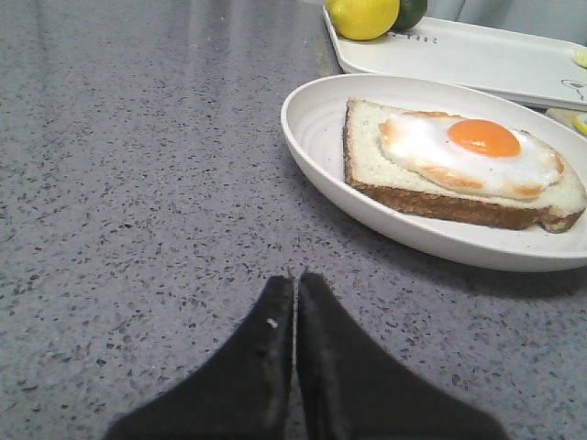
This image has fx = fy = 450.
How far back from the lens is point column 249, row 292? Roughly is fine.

Roughly 0.17 m.

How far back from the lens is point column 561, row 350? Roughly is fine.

Roughly 0.18 m.

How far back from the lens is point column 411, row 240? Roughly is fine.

Roughly 0.19 m.

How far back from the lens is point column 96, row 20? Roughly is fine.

Roughly 0.42 m.

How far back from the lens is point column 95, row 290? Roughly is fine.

Roughly 0.16 m.

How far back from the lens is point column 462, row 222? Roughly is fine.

Roughly 0.24 m.

